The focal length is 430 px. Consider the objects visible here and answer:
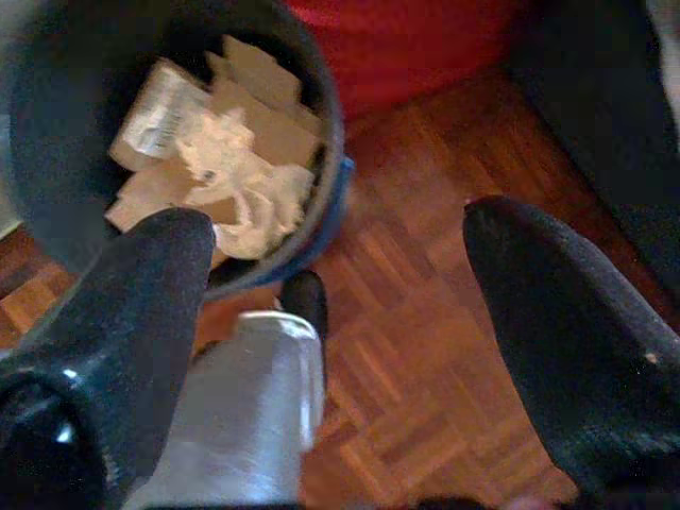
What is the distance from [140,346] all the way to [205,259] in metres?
0.034

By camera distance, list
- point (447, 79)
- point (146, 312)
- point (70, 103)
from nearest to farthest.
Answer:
point (146, 312) < point (70, 103) < point (447, 79)

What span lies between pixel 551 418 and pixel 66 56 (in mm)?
441

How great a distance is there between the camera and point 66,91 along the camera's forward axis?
1.249 feet

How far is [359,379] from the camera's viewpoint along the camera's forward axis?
618mm

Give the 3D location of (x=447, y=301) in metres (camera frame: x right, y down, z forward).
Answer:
(0.158, 0.075, 0.617)

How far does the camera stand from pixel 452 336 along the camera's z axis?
616mm

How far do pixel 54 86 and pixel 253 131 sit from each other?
0.565 feet

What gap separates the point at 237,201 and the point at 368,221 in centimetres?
24.7

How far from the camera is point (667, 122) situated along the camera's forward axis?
15.71 inches

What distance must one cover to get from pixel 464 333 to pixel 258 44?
1.512 feet

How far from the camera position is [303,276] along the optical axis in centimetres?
59.0

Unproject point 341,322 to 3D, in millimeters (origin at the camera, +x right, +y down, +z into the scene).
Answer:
(5, 106, 618)

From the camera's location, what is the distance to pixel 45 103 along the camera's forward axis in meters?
0.370

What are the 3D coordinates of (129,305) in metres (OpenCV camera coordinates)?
(-0.030, 0.008, 0.061)

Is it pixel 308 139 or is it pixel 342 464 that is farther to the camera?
pixel 342 464

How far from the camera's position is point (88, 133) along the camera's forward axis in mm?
417

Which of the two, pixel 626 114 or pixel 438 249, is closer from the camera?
pixel 626 114

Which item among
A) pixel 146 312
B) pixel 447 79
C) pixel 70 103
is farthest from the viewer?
pixel 447 79

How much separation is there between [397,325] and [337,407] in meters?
0.147

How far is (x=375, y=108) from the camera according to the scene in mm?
586

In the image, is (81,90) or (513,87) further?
(513,87)

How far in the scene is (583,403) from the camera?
6.3 cm
